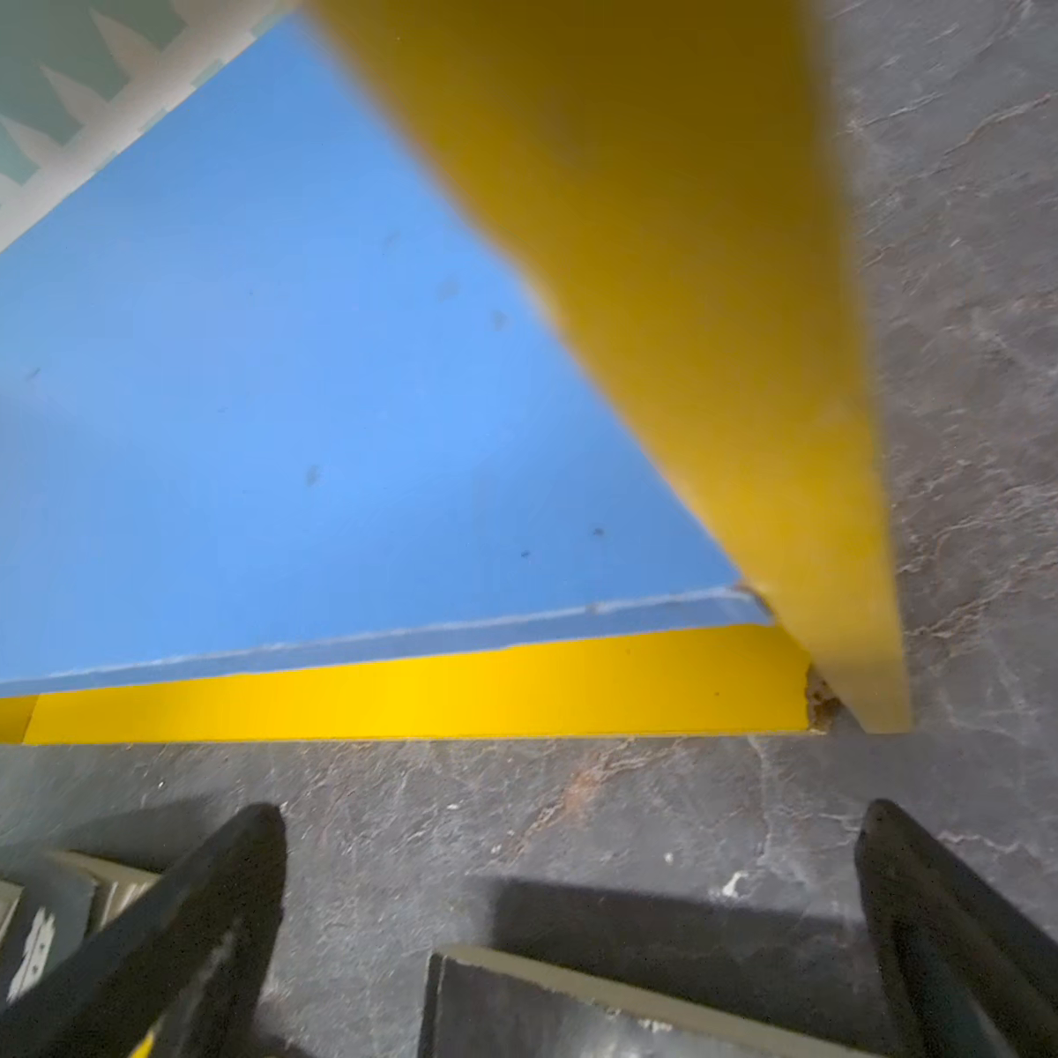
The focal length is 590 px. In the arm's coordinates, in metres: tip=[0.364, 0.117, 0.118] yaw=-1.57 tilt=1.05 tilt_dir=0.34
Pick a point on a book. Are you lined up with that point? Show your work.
Book: pixel (563, 1017)
Going straight down, the gripper lands at: (737, 842)
Gap right in the picture: about -0.044 m
Gap up in the picture: about -0.038 m
Picture right, in the arm's axes = (cos(yaw), sin(yaw)) = (cos(-1.57), sin(-1.57)) = (0.001, -1.000)
Picture up, in the arm's axes = (-sin(yaw), cos(yaw)) = (1.000, 0.001)
Move = gap right * picture right + gap up * picture up = -0.044 * (0.001, -1.000) + (-0.038) * (1.000, 0.001) = (-0.038, 0.044) m
New position = tip + move = (0.364, 0.117) + (-0.038, 0.044) = (0.326, 0.161) m
Distance to move = sqrt((-0.038)^2 + 0.044^2) = 0.058 m
Lined up (within 0.02 m)? 0.058 >= 0.02, so no
